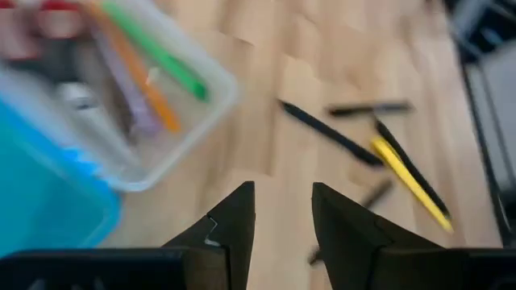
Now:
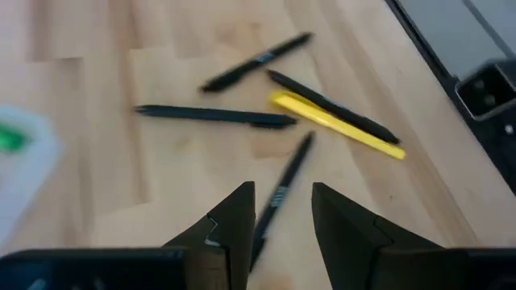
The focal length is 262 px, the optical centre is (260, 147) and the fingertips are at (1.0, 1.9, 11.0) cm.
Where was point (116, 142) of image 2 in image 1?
[259, 121]
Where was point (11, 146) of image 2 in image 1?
[196, 92]
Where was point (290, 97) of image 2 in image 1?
[386, 145]
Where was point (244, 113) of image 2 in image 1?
[348, 140]
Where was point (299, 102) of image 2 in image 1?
[391, 152]
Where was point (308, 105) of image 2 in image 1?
[396, 157]
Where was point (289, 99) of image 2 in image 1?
[384, 147]
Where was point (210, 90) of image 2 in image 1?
[332, 114]
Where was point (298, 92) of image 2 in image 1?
[392, 145]
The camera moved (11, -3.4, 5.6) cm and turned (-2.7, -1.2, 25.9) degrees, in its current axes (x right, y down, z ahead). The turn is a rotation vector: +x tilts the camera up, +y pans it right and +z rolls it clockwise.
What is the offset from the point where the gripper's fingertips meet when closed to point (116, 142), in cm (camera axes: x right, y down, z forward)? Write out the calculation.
Same point in image 1: (259, 121)
Lens distortion: small
With the camera's turn undone = (259, 121) rotated by (2.7, 1.2, -25.9) degrees = (250, 111)
Shift in x = 250 − 116 = 134 px
Pixels from centre = 250 − 260 = -10 px
Depth = (focal length × move right − pixels from centre × move ahead) ÷ shift = (262 × 11 − (-10) × 5.6) ÷ 134 = (2882 − (-56)) ÷ 134 = 2938 ÷ 134 = 21.9 cm
Right of the camera = (x − centre x) × depth ÷ focal length = (116 − 260) × 21.9 ÷ 262 = -12.0 cm
Down from the camera = (y − centre y) × depth ÷ focal length = (142 − 147) × 21.9 ÷ 262 = -0.4 cm
From the fingertips = (right, down, depth) − fingertips = (-12.0, -0.4, 21.9) − (1.0, 1.9, 11.0) = (-13.0, -2.3, 10.9) cm
Between the fingers? no
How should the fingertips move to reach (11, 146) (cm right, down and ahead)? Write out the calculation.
Same point in image 1: (196, 92)
Lens distortion: small
With the camera's turn undone = (196, 92) rotated by (2.7, 1.2, -25.9) degrees = (181, 112)
Shift in x = 181 − 11 = 170 px
Pixels from centre = 181 − 260 = -79 px
Depth = (focal length × move right − pixels from centre × move ahead) ÷ shift = (262 × 11 − (-79) × 5.6) ÷ 170 = (2882 − (-442.4)) ÷ 170 = 3324.4 ÷ 170 = 19.6 cm
Right of the camera ≈ -18.9 cm
Down from the camera ≈ -0.1 cm
From the fingertips = (right, down, depth) − fingertips = (-18.9, -0.1, 19.6) − (1.0, 1.9, 11.0) = (-19.9, -2.0, 8.6) cm
Between the fingers? no
